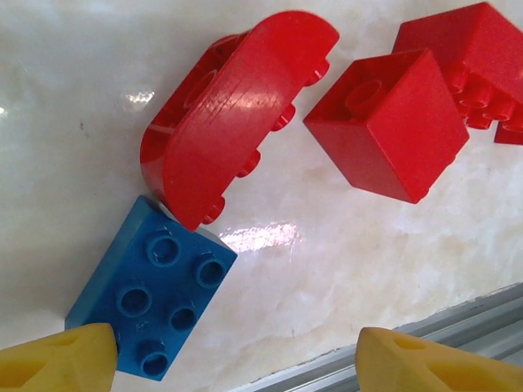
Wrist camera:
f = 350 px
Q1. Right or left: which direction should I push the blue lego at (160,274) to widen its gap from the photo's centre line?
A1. left

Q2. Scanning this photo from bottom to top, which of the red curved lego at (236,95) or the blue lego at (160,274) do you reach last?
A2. the red curved lego

